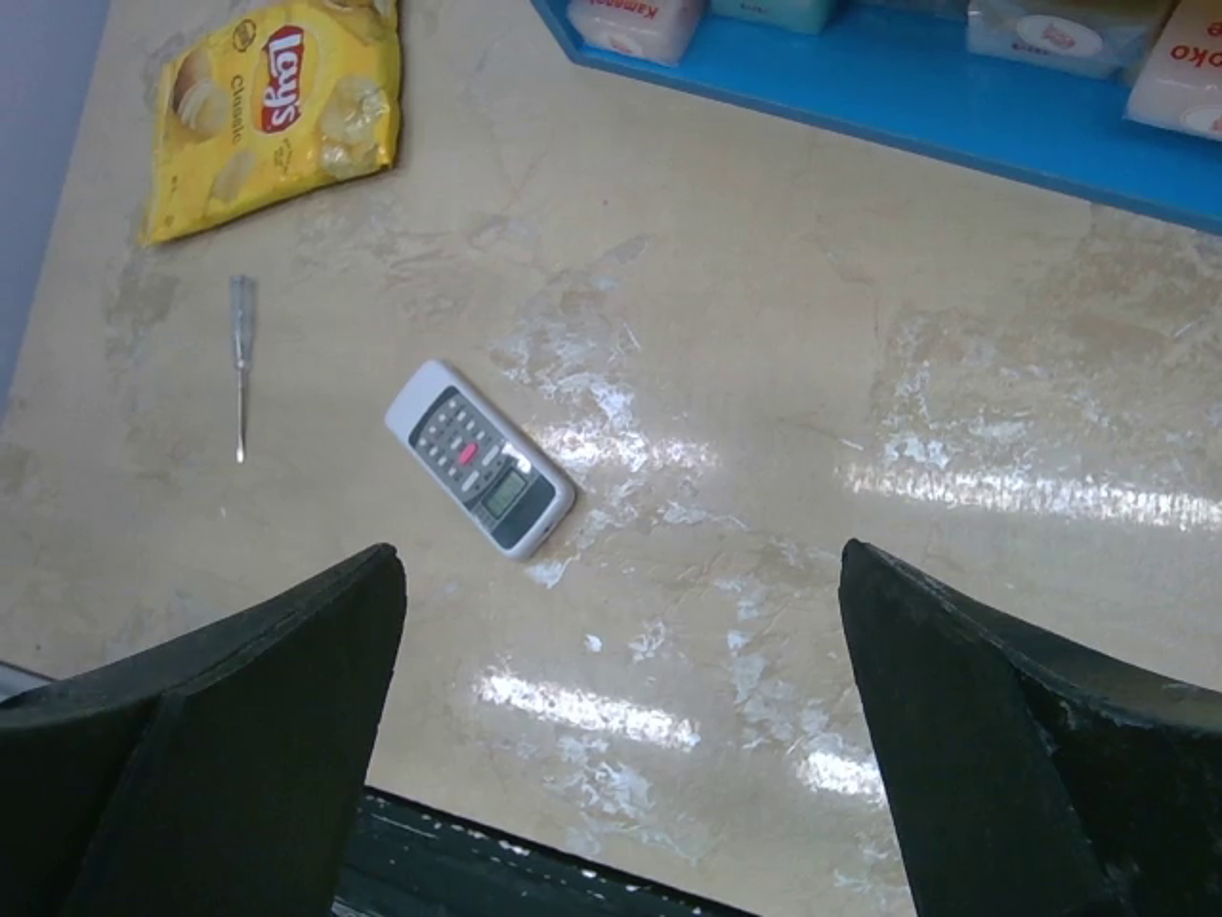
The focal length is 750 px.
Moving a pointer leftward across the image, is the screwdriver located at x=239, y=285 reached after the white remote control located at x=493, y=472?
yes
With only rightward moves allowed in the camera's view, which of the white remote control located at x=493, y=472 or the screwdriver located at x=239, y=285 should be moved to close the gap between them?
the screwdriver
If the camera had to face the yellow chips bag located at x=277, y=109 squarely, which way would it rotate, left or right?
left
